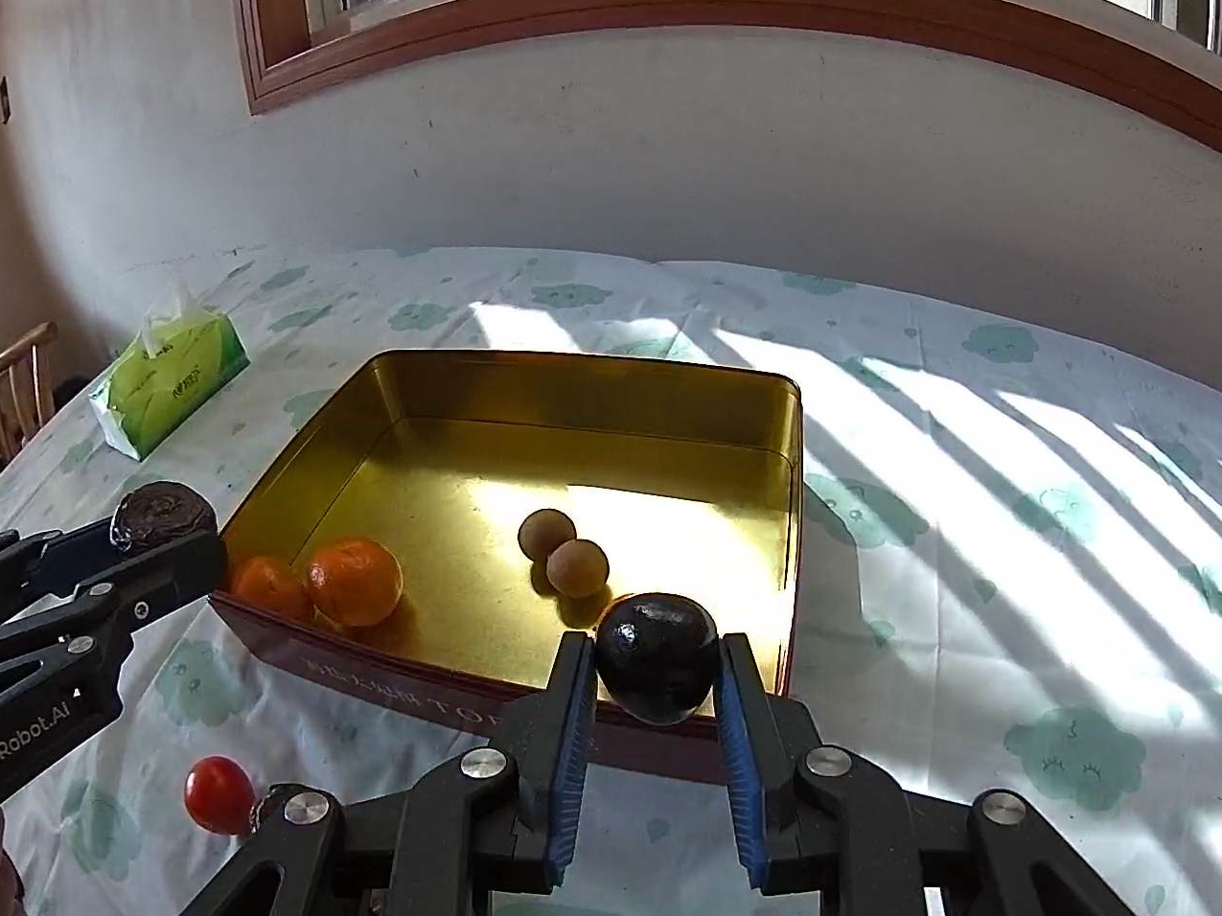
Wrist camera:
* **point-to-point distance the smooth dark fruit located at (658,643)–the cherry tomato located at (217,790):** 184 millimetres
* **the smooth dark fruit located at (658,643) measured width:** 24 millimetres
* **the cherry tomato located at (217,790) camera distance:** 151 millimetres
